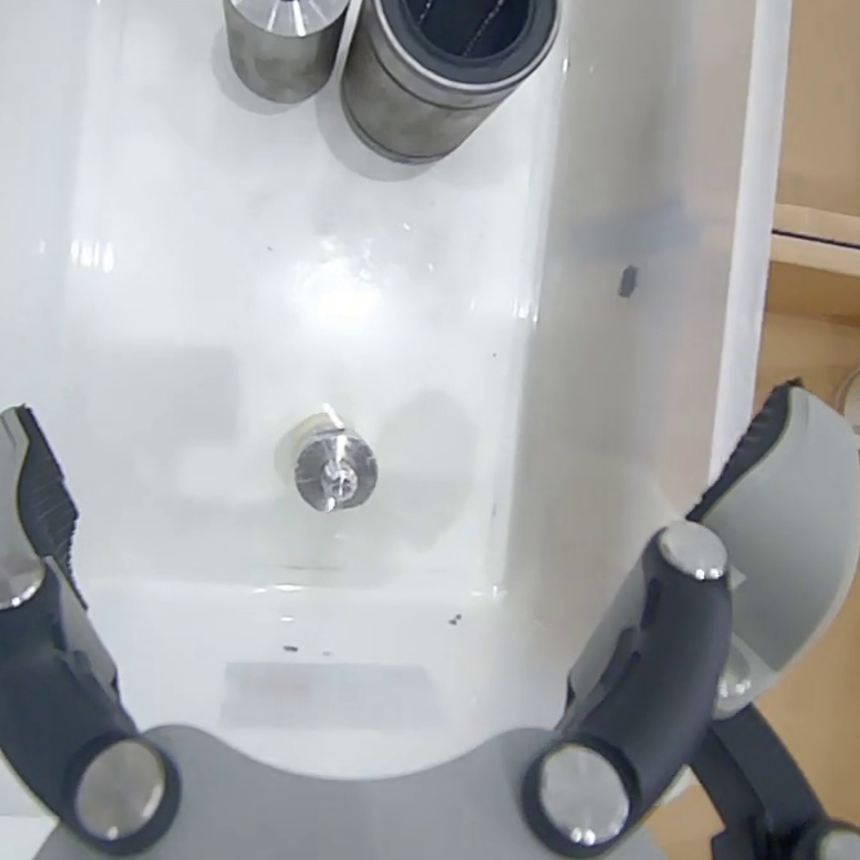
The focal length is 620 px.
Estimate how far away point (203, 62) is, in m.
0.216
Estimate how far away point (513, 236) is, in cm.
23.7
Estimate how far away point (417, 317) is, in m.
0.234
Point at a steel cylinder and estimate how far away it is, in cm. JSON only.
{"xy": [460, 12], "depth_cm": 17.9}
